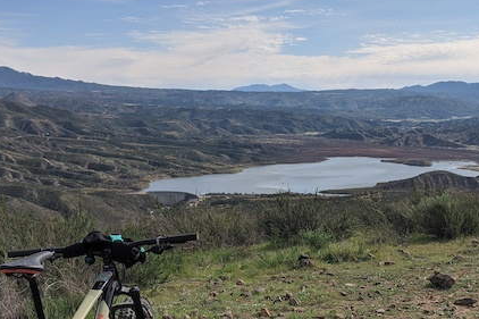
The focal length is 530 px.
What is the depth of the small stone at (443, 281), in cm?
606.4
